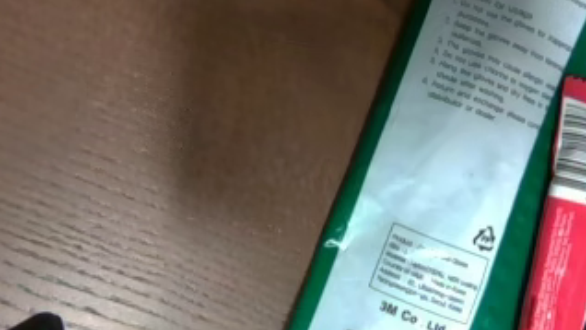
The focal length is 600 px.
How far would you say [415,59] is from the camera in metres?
0.191

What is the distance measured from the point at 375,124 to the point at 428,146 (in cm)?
1.9

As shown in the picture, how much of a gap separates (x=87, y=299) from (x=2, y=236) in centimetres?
3.3

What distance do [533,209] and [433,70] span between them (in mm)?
55

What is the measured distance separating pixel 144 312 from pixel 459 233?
0.105m

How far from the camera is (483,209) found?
191 mm

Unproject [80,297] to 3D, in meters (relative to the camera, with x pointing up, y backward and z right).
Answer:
(-0.042, -0.196, -0.068)

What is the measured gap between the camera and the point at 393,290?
0.193 meters

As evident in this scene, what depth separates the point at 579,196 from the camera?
189 millimetres

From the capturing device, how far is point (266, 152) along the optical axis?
0.199 meters

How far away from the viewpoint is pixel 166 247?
198mm

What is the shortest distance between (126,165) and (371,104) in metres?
0.083

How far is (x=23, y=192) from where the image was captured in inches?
7.58

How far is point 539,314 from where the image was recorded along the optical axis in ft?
0.620

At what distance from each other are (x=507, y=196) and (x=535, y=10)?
0.061m

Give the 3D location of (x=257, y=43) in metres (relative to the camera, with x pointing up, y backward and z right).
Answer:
(0.040, -0.196, -0.012)

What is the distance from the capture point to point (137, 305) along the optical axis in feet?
0.649

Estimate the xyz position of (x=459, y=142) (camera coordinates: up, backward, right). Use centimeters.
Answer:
(0.7, -19.0, 5.4)
